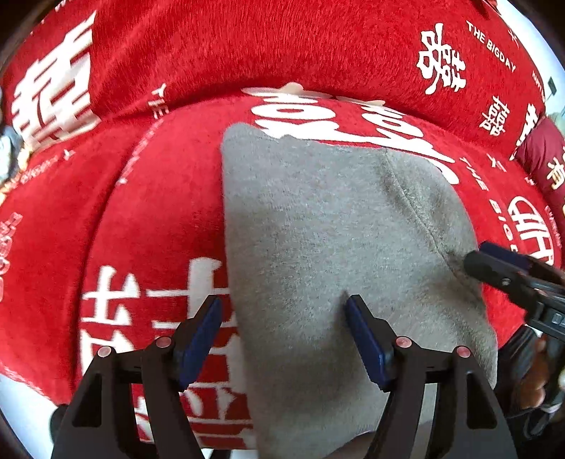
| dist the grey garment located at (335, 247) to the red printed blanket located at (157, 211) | 6.8 inches. |
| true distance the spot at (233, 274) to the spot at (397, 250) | 4.5 inches. |
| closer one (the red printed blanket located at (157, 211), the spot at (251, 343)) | The spot at (251, 343). |
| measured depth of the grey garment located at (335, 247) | 5.5 inches. |
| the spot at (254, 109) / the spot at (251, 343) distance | 13.3 inches. |
